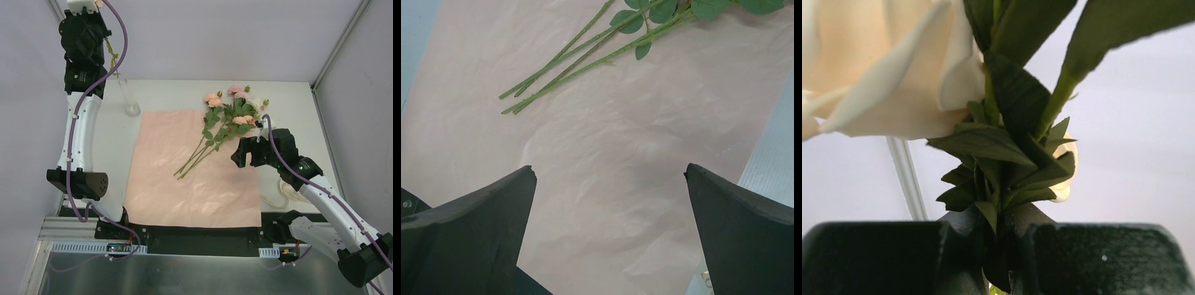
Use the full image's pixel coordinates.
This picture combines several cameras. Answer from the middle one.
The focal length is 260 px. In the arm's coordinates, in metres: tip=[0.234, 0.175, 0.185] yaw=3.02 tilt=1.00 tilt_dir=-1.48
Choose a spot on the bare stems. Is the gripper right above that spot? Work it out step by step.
Bare stems: at (573, 63)
Going straight down, the gripper lands at: (657, 165)
Error right in the picture: about -0.112 m
Error up in the picture: about 0.138 m
Picture right, in the arm's axes = (cos(yaw), sin(yaw)) = (cos(3.02), sin(3.02)) = (-0.993, 0.121)
Picture up, in the arm's axes = (-sin(yaw), cos(yaw)) = (-0.121, -0.993)
Move = error right * picture right + error up * picture up = -0.112 * (-0.993, 0.121) + 0.138 * (-0.121, -0.993) = (0.095, -0.151) m
Target = tip + move = (0.234, 0.175) + (0.095, -0.151) = (0.329, 0.024) m
Length of the move = sqrt(0.095^2 + (-0.151)^2) = 0.178 m
Lined up (within 0.02 m)? 0.178 >= 0.02, so no
